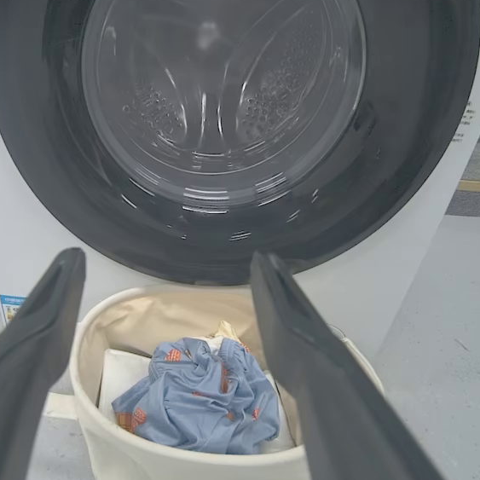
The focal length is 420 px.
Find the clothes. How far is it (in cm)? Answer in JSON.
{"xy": [195, 405], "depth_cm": 45.0}
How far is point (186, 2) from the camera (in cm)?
42.6
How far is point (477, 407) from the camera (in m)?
0.680
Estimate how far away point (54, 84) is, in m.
0.454
